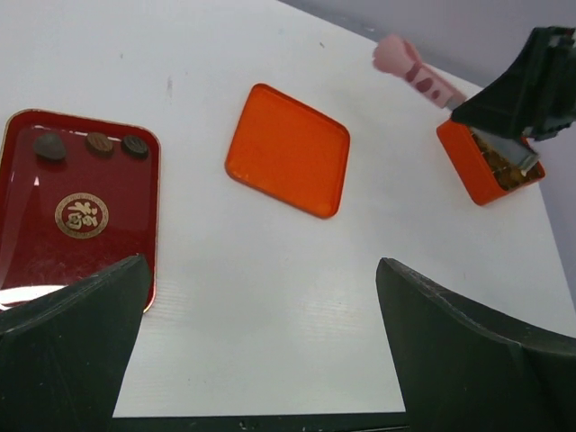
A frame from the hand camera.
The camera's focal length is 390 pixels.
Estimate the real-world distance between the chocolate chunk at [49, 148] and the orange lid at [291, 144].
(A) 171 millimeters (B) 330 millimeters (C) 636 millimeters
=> (B) 330 millimeters
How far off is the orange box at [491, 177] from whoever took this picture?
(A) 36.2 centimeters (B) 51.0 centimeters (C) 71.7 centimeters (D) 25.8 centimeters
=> (C) 71.7 centimeters
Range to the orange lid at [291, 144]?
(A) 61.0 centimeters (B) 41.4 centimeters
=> (A) 61.0 centimeters
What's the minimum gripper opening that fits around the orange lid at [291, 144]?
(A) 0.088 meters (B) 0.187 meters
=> (B) 0.187 meters
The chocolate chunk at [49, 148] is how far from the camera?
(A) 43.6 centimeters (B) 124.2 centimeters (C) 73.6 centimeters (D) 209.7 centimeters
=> (A) 43.6 centimeters
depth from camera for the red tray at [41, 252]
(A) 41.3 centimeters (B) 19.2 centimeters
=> (A) 41.3 centimeters
